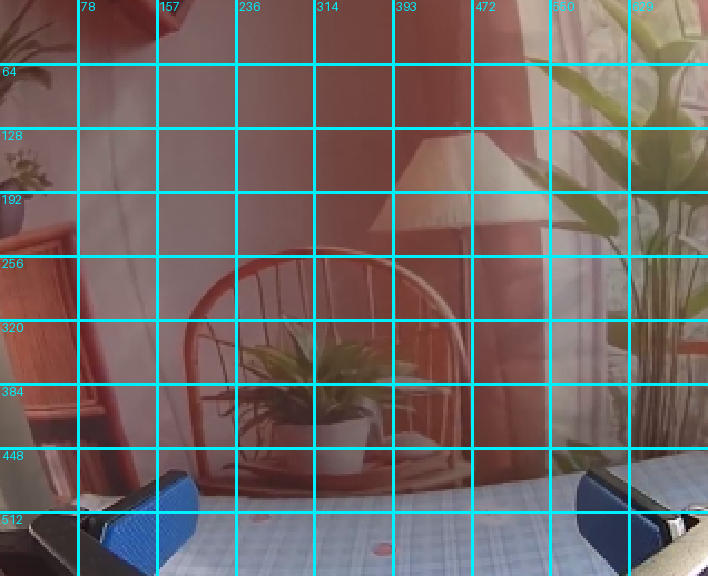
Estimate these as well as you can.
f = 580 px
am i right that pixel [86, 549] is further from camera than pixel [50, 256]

no

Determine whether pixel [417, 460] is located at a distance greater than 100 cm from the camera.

no

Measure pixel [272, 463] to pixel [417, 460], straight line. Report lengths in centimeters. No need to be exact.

22

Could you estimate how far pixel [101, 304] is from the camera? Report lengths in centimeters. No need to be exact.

82

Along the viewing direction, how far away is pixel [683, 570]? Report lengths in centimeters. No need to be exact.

6

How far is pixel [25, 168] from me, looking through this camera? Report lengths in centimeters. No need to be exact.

79

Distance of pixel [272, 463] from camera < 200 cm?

yes

